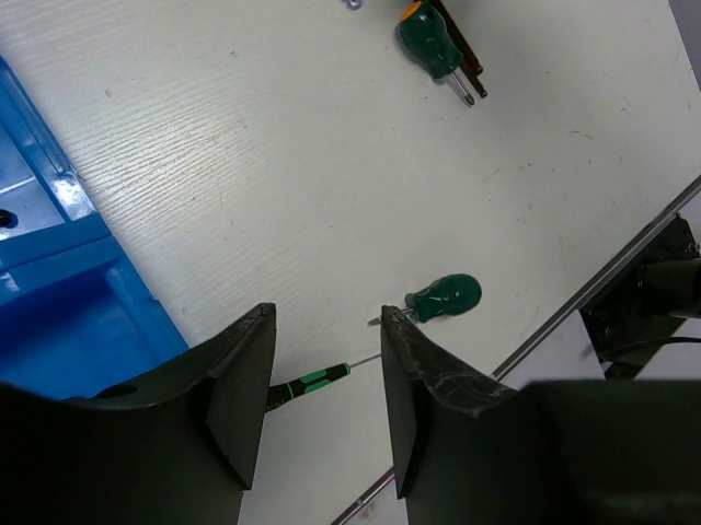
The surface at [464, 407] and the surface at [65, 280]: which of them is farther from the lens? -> the surface at [65, 280]
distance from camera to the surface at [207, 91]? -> around 11.9 inches
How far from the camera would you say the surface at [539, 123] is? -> around 16.7 inches
